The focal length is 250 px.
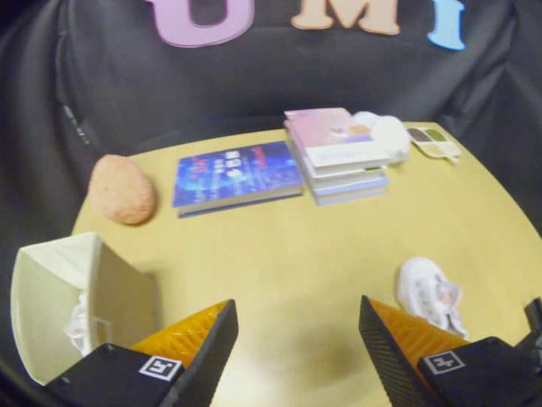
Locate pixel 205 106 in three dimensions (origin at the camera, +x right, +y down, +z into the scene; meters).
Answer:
(-0.215, -0.351, 0.707)

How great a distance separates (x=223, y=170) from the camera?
53.4 cm

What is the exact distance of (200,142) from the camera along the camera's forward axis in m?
0.714

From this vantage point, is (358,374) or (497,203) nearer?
(358,374)

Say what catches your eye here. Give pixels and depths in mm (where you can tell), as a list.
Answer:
- yellow table [294,248]: 426 mm
- small palette [433,142]: 617 mm
- cream storage box [62,287]
- white shoe [79,324]
- blue book [235,177]: 511 mm

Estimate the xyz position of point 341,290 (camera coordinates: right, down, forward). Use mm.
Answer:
(108, 158, 354)

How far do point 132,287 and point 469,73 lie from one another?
1.265 metres

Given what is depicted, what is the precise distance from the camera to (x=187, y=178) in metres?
0.526

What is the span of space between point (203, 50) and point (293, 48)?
0.262m

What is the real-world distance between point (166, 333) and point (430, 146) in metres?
0.778

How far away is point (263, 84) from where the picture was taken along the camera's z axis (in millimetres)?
677

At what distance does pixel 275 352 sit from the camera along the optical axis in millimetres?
287

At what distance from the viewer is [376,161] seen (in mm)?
451

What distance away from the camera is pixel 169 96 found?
65.7 centimetres

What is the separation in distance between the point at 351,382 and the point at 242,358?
15.9cm

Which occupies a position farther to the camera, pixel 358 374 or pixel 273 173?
pixel 273 173

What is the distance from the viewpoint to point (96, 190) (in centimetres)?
44.1

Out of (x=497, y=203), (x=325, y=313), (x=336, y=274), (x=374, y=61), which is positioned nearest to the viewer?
(x=325, y=313)
